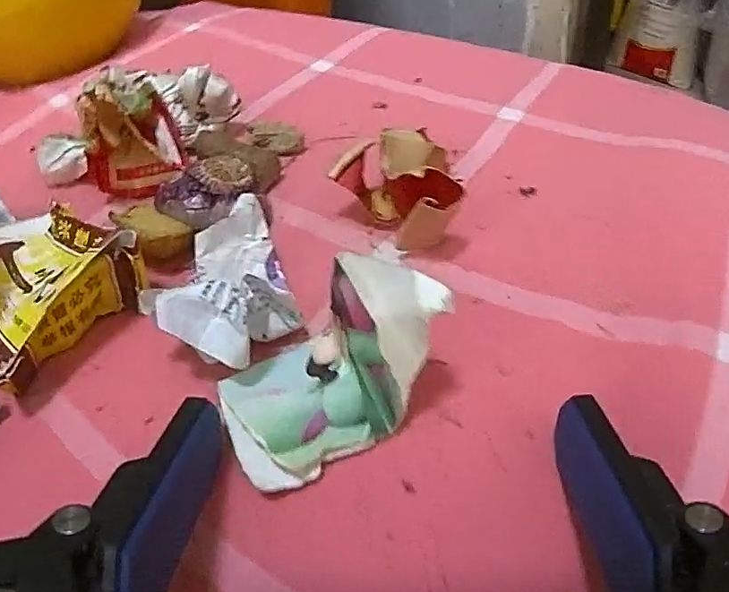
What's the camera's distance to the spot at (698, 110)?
0.216 metres
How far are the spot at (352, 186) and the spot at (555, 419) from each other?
0.100 metres
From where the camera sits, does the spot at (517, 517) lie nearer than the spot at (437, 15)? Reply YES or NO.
YES
